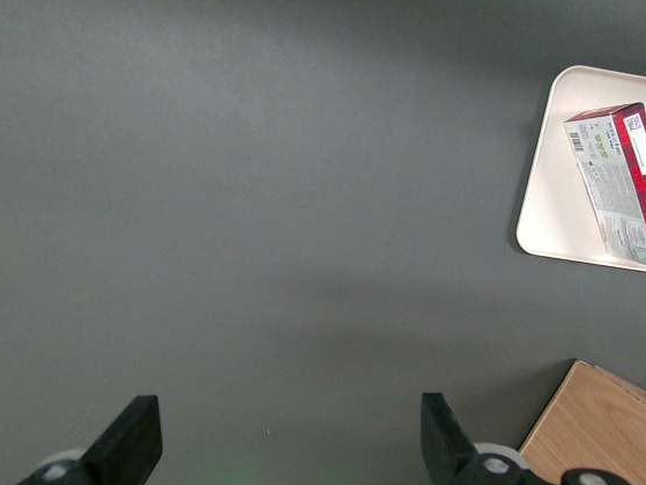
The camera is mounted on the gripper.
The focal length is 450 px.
Let me check the distance from the red cookie box seen at (626, 183) to the tray seen at (550, 189). Report lengths in centimeters. Number only. Answer: 10.1
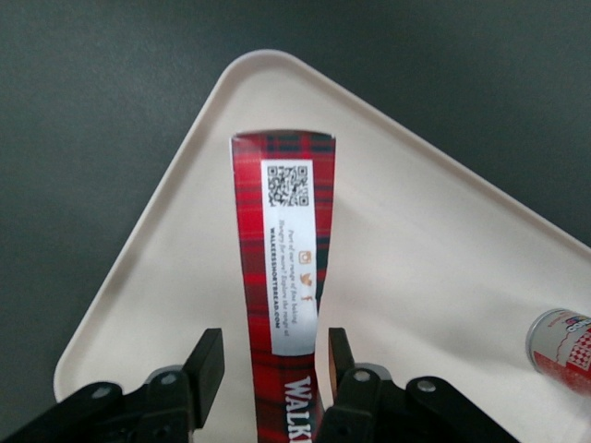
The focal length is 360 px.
Let me check the distance from the spot at pixel (170, 22) to the spot at pixel (447, 31). Report lengths in centimeters. Number only. Answer: 18.4
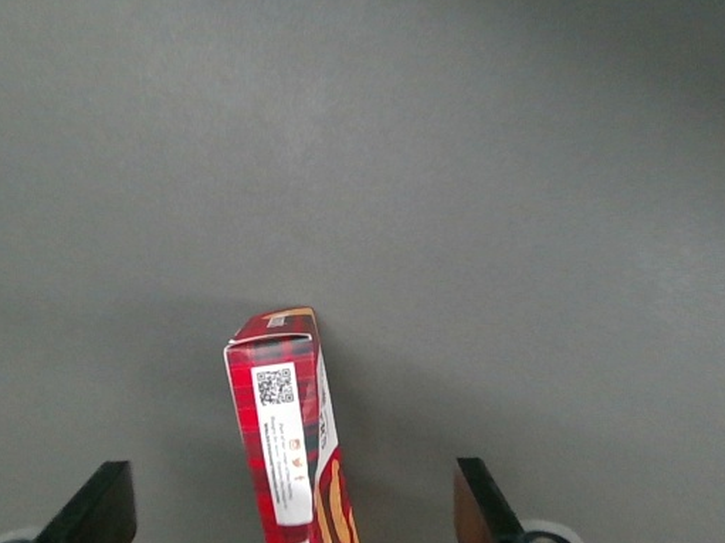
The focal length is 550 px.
Let me check the distance from the spot at pixel (519, 434) to the red cookie box seen at (300, 484). Report lengths in centimeters. Number only. Answer: 17.5
